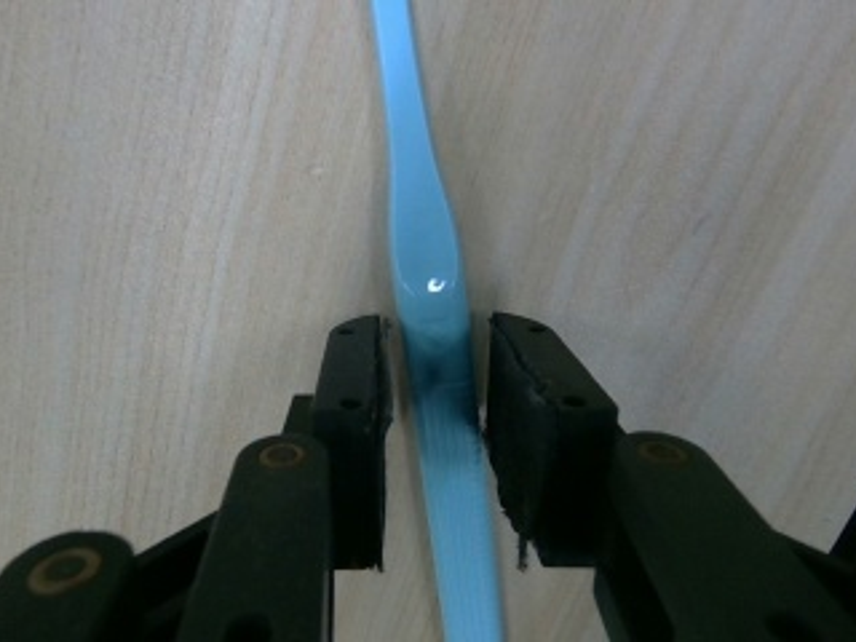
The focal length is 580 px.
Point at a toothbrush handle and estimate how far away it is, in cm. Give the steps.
Pixel: (426, 252)
Endpoints: (401, 326), (470, 316)
Size in pixels = √((470 − 401)² + (326 − 316)²) = 70 px
Real size ≈ 1.2 cm
Depth = focal length × real size / size in pixels = 580 × 1.2 / 70 = 9.9 cm
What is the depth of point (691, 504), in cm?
6.0
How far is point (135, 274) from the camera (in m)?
0.106
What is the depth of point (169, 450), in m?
0.117
